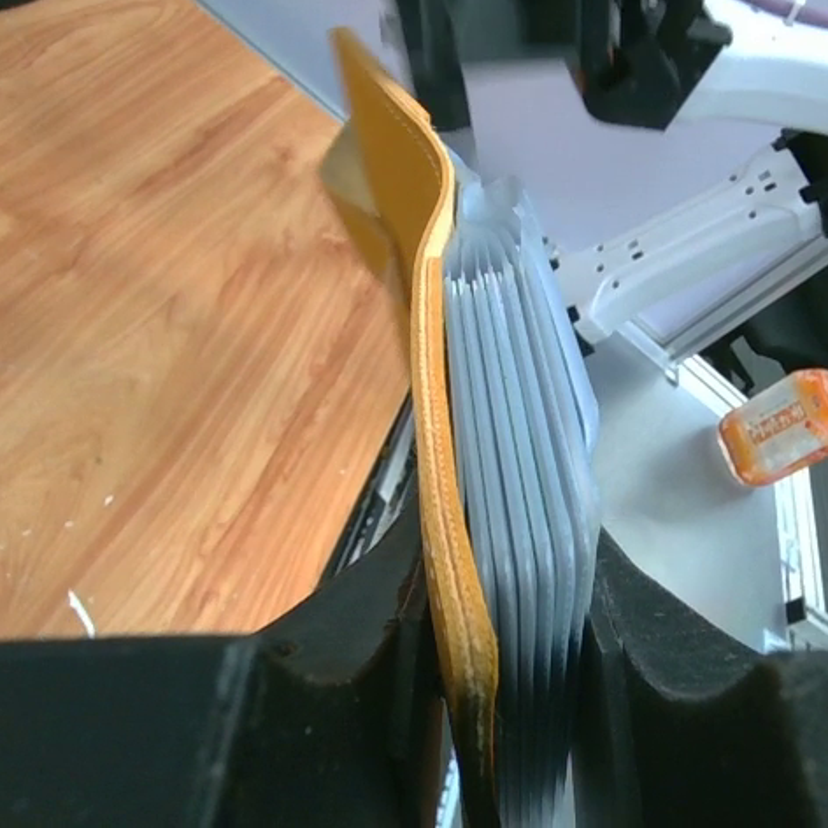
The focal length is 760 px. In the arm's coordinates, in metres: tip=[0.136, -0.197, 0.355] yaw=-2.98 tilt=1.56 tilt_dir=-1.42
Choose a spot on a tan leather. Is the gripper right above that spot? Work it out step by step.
Tan leather: at (388, 169)
Where the gripper would land: (91, 807)
Offset right in the image ≈ -0.048 m, after correcting for the viewing angle (in raw pixels, the point is right of the landing spot)
Offset up in the image ≈ 0.040 m
Image right, in the arm's axes = (cos(yaw), sin(yaw)) = (cos(-2.98), sin(-2.98)) = (-0.987, -0.161)
Image up, in the arm's axes = (-sin(yaw), cos(yaw)) = (0.161, -0.987)
Move = offset right × image right + offset up × image up = -0.048 × (-0.987, -0.161) + 0.040 × (0.161, -0.987) = (0.054, -0.032) m
New position = tip + move = (0.136, -0.197) + (0.054, -0.032) = (0.190, -0.229) m
Length of the move = √(0.054² + (-0.032)²) = 0.063 m
Lined up (within 0.02 m)? 0.063 ≥ 0.02, so no
